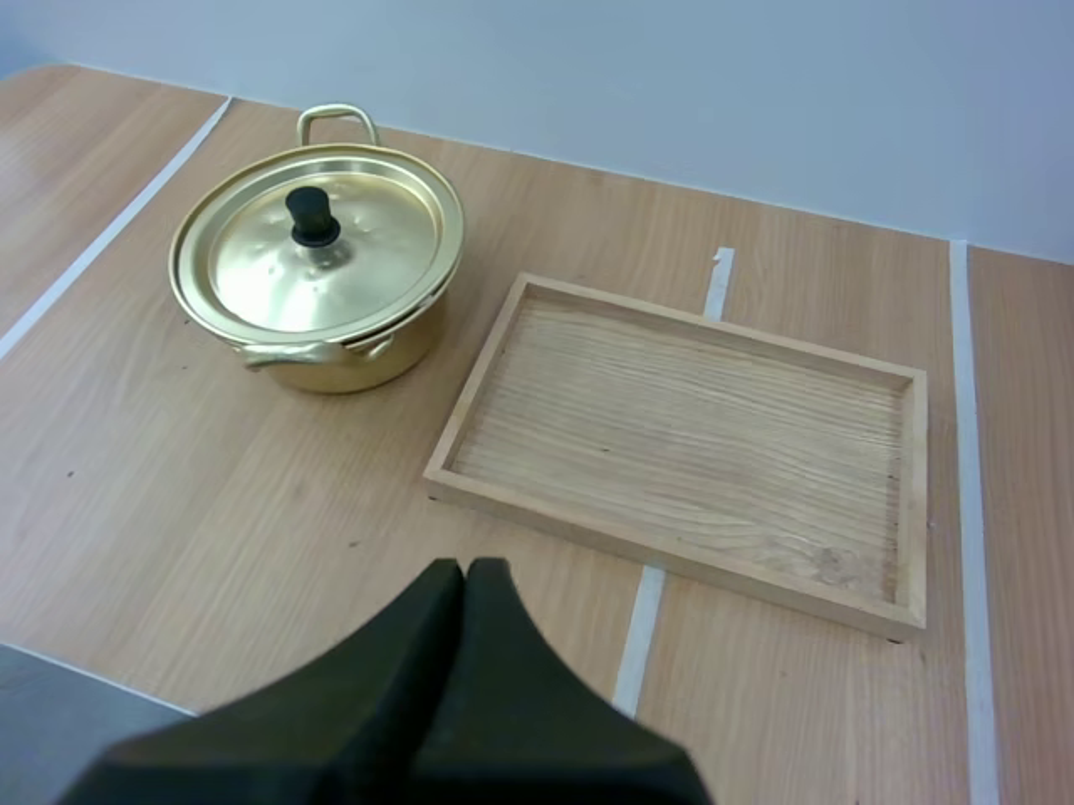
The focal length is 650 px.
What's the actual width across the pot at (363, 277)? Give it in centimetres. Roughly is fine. I'd estimate 17 centimetres.
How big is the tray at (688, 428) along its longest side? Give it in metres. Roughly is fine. Best guess, 0.26 metres.
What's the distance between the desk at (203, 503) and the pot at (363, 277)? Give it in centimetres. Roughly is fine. approx 16 centimetres
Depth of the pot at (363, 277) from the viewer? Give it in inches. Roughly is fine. About 14 inches from the camera.
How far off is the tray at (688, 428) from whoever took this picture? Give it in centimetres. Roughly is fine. Around 39 centimetres.
